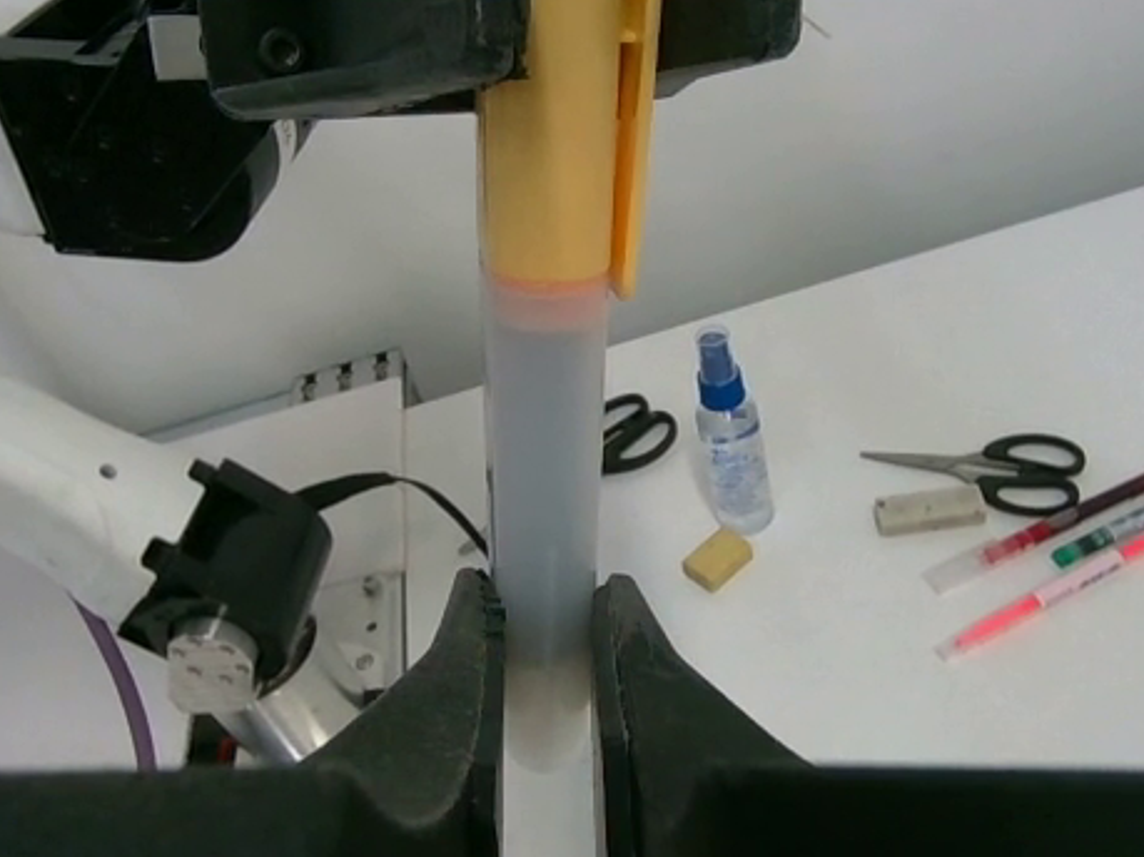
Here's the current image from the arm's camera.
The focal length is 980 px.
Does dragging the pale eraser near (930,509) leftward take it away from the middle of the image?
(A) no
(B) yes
A

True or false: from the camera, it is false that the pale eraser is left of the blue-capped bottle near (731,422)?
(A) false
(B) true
B

